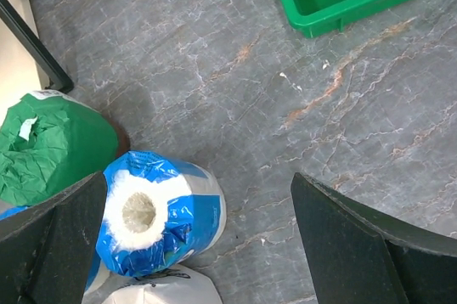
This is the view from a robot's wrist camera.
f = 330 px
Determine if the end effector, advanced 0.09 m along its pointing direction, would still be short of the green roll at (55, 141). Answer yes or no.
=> yes
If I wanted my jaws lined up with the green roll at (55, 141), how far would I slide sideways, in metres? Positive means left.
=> +0.142
